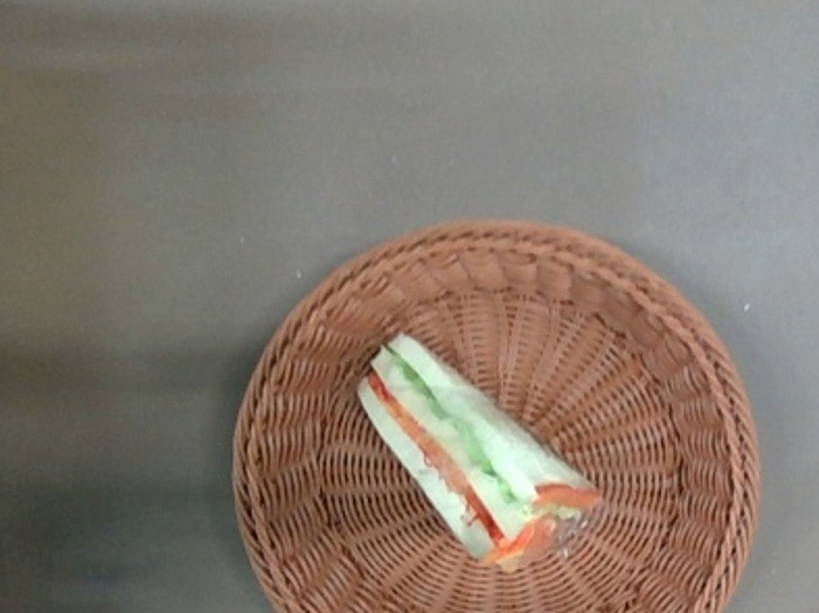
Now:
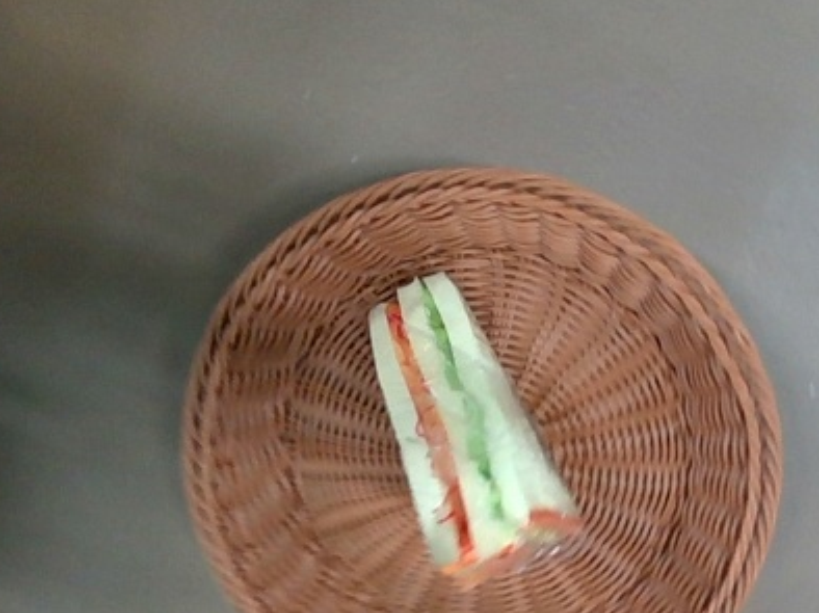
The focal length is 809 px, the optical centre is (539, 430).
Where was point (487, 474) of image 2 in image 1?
[492, 472]
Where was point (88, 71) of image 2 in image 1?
[69, 293]
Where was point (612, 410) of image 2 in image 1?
[585, 390]
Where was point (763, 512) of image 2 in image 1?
[740, 420]
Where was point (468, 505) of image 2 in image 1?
[486, 503]
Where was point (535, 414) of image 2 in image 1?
[523, 418]
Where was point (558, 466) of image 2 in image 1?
[559, 454]
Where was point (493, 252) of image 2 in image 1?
[437, 301]
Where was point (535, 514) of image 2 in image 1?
[542, 488]
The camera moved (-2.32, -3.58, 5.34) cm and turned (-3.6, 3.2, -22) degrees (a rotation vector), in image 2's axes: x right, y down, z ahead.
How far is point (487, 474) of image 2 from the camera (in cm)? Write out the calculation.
In image 1: (492, 472)
Lens distortion: small
Corrected for the turn = (492, 472) rotated by (3.6, -3.2, 22) degrees = (445, 393)
Disparity in y = 393 - 474 = -81 px
Pixels from centre = 393 - 430 = -37 px
Depth = (focal length × move down - pixels from centre × move ahead) / disparity = (809 × (-3.58) - (-37) × 5.34) / (-81) = (-2896.22 - (-197.58)) / (-81) = -2698.64 / (-81) = 33.3 cm
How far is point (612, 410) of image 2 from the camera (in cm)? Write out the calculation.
In image 1: (585, 390)
Lens distortion: small
Corrected for the turn = (585, 390) rotated by (3.6, -3.2, 22) degrees = (562, 352)
Disparity in y = 352 - 410 = -58 px
Pixels from centre = 352 - 430 = -78 px
Depth = (focal length × move down - pixels from centre × move ahead) / disparity = (809 × (-3.58) - (-78) × 5.34) / (-58) = (-2896.22 - (-416.52)) / (-58) = -2479.7 / (-58) = 42.8 cm
